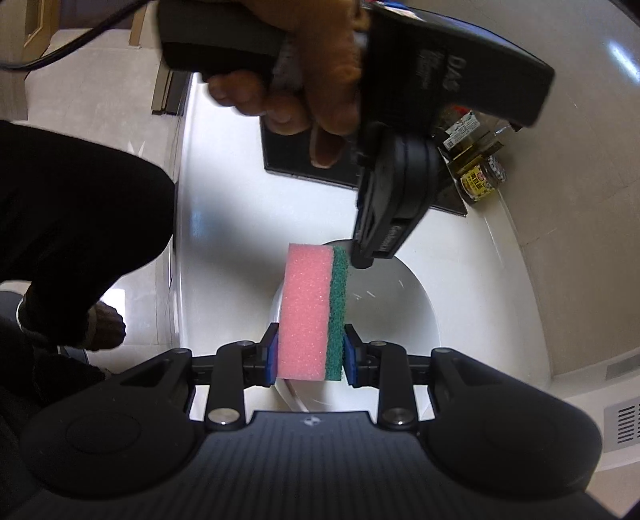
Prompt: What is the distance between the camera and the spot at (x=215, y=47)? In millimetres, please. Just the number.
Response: 110

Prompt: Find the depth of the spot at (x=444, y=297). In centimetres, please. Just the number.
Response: 40.1

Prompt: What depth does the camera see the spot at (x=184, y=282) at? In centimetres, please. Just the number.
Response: 23.7

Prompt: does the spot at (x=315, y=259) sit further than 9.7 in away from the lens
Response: No

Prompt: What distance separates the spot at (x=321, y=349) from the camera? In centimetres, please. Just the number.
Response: 12.7

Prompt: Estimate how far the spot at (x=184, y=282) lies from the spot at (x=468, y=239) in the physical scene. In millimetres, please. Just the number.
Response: 493

